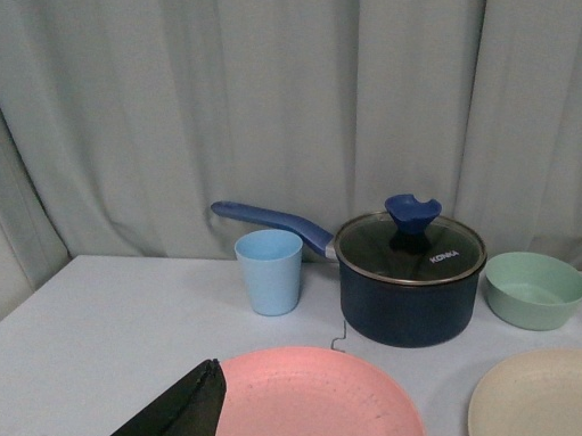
The dark blue pot at (407, 295) lands on which side, right or left, if the image is flipped side-to-side?
Answer:
Left
After a vertical flip (top swapped with bottom), which half of the image would the part of the dark blue pot at (407, 295) be in, right or left?
Answer:
Right
